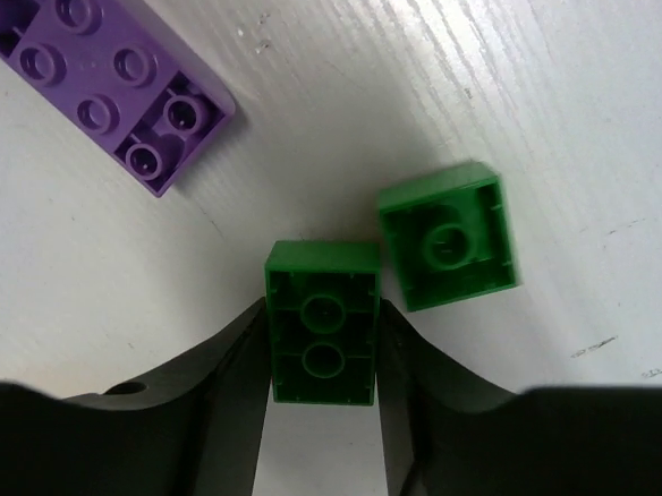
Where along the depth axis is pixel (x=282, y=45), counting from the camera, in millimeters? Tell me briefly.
About 121 mm.
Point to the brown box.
I don't see a brown box.
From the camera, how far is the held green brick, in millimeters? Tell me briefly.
Somewhere near 129 mm.
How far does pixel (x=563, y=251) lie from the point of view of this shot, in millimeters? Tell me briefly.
137 mm, roughly.
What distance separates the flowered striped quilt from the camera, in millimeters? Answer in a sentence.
I can't answer that: there isn't a flowered striped quilt in the photo.
